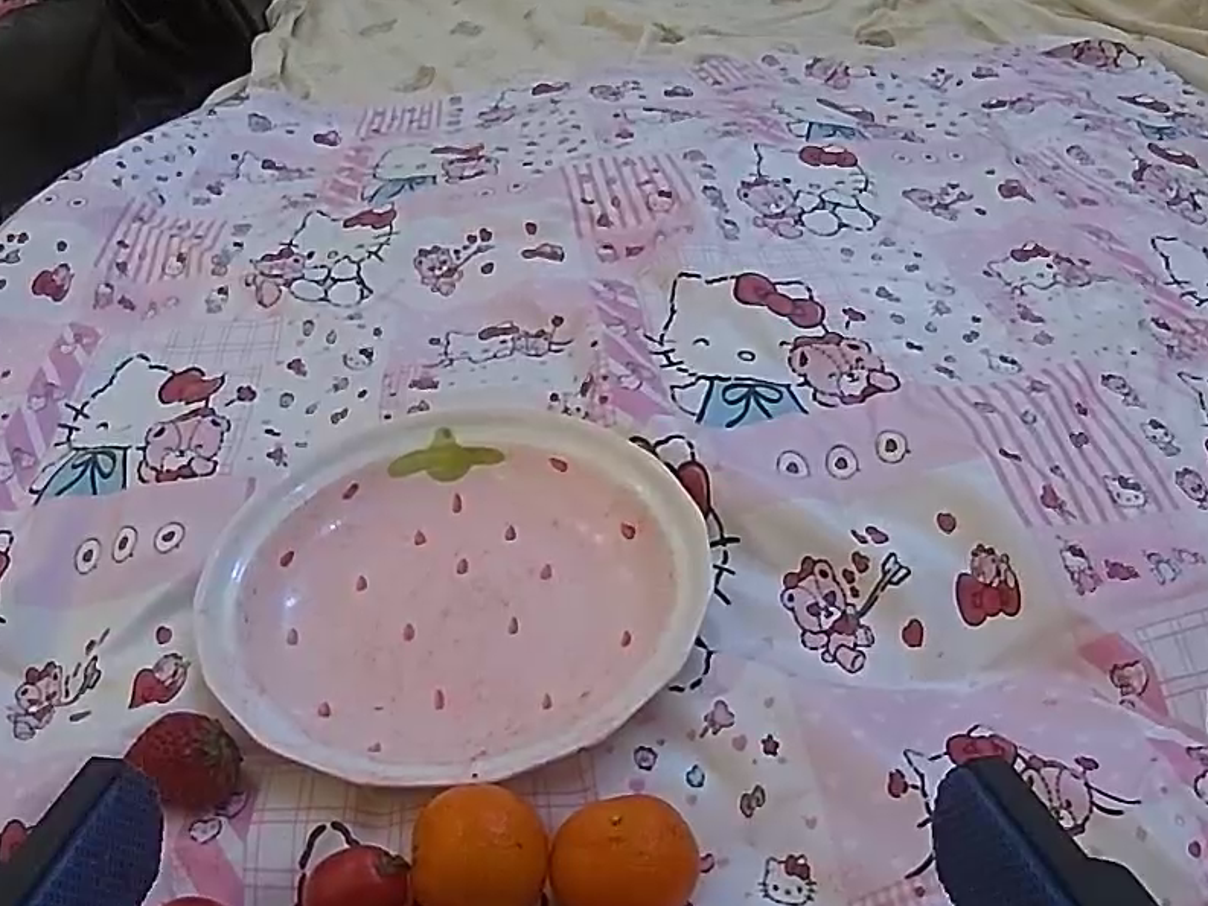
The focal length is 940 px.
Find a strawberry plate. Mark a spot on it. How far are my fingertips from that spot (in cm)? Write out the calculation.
Where the fingertips would meet: at (555, 758), depth ≈ 12.9 cm
Strawberry plate: at (675, 622), depth ≈ 33.4 cm
Forward = object depth - fingertip depth = 33.4 - 12.9 = 20.5 cm
Right of the fingertips ≈ 4.5 cm
Down from the fingertips ≈ 0.8 cm
Distance = √(forward² + right² + down²) = √(20.5² + 4.5² + 0.8²) = 21.0 cm
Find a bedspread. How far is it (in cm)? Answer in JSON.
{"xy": [1117, 462], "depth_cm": 35.1}
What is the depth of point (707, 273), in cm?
52.0
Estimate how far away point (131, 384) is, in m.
0.498
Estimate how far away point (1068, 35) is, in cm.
84.0
